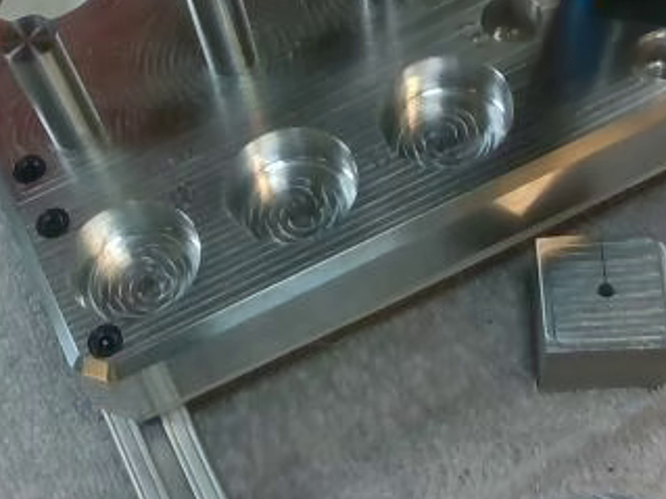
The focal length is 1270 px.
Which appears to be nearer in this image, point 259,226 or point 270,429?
point 259,226

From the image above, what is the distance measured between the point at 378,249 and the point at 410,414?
0.061 meters

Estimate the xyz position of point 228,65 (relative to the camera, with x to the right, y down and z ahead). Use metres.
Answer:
(-0.033, -0.057, 0.400)

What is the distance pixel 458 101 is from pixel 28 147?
0.439 ft

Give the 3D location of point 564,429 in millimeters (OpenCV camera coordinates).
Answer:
(72, 56, 392)

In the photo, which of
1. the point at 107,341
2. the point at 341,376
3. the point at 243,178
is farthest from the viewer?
the point at 341,376

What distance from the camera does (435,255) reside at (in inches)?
15.28

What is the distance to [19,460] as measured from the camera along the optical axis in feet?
1.340

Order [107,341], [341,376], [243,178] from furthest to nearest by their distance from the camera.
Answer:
[341,376] > [243,178] > [107,341]

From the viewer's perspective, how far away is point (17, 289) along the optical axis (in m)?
0.441

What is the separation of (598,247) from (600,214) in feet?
0.129

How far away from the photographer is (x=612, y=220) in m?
0.426

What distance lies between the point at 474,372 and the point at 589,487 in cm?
5.1

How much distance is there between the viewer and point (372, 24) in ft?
1.335

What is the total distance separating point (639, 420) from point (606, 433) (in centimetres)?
1.1

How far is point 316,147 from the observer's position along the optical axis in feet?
1.272

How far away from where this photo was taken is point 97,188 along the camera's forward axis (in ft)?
1.271

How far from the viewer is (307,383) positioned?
1.347 feet

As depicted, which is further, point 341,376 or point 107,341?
point 341,376

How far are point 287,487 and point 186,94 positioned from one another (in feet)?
0.417

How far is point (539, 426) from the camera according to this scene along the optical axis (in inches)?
15.50

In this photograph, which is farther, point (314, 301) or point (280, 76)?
point (280, 76)

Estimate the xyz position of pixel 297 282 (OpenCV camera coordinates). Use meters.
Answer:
(-0.010, 0.010, 0.368)
